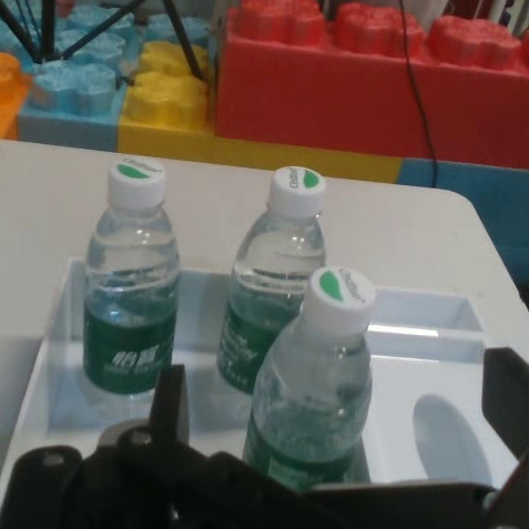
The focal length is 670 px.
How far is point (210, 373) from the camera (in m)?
0.511
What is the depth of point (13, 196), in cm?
67.0
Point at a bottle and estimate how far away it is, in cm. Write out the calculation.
Location: (314, 379)
Edge pixels: (263, 364), (370, 391)
Apparent size = √((370 - 263)² + (391 - 364)²) = 110 px
True size ≈ 5.5 cm
Depth = focal length · true size / apparent size = 670 · 5.5 / 110 = 33.5 cm
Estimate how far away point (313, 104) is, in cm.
100.4
